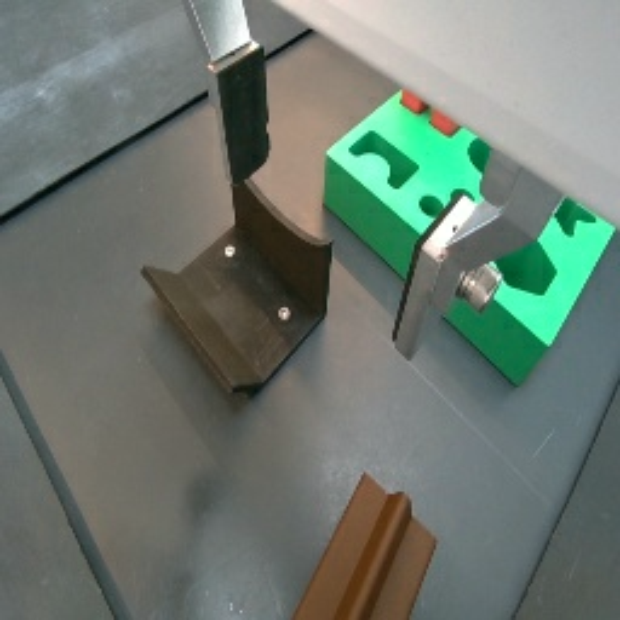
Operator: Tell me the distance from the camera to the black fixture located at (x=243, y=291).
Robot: 344 millimeters
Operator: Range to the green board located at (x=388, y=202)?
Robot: 338 millimeters
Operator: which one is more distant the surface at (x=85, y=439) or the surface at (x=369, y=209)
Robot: the surface at (x=369, y=209)
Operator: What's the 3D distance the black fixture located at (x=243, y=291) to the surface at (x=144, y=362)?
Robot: 96 millimeters
